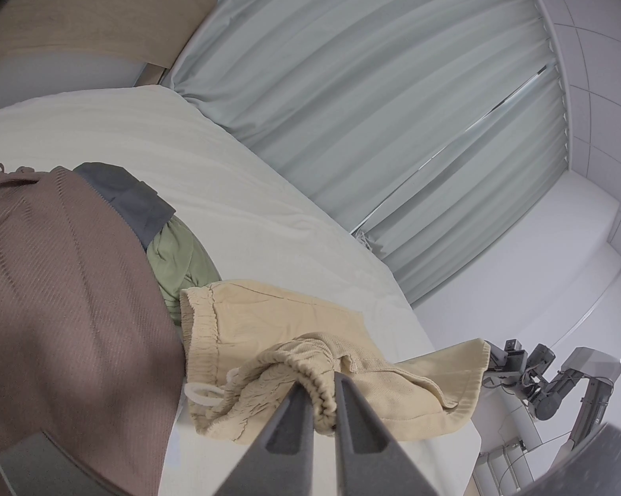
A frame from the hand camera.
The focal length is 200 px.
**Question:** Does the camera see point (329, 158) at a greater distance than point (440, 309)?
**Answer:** no

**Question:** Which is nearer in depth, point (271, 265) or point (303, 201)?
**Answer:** point (271, 265)

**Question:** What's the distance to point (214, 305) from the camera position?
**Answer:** about 0.196 m

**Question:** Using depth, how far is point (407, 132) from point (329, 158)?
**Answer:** about 0.494 m

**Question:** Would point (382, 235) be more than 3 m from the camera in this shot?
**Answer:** no

